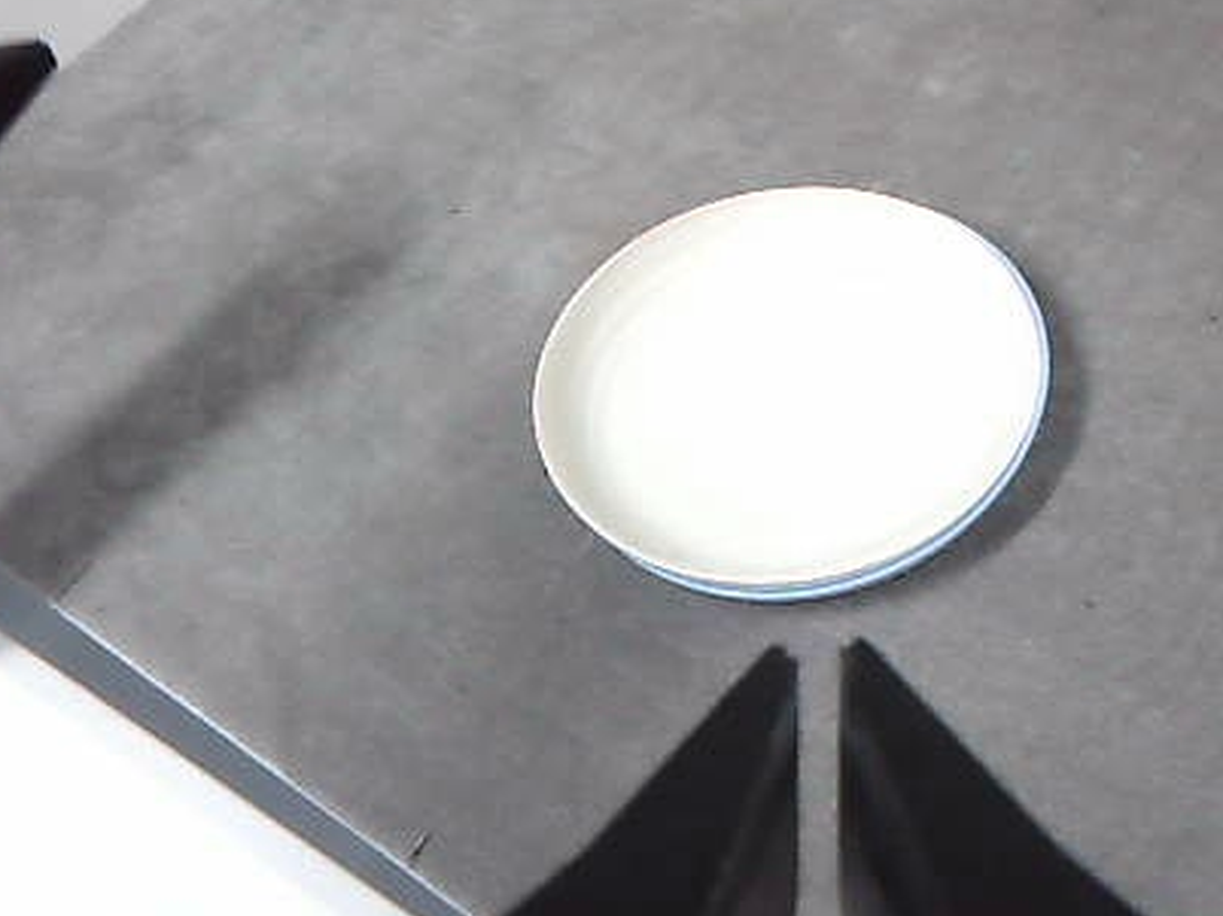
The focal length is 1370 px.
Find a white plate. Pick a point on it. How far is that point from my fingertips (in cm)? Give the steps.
Where the fingertips would meet: at (823, 690), depth ≈ 12.3 cm
White plate: at (792, 388), depth ≈ 56.4 cm
Forward = object depth - fingertip depth = 56.4 - 12.3 = 44.1 cm
Right of the fingertips ≈ -0.9 cm
Down from the fingertips ≈ -1.8 cm
Straight-line distance = √(forward² + right² + down²) = √(44.1² + (-0.9)² + (-1.8)²) = 44.1 cm
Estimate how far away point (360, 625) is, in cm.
54.8
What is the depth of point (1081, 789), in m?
0.449
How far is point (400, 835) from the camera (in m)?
0.490
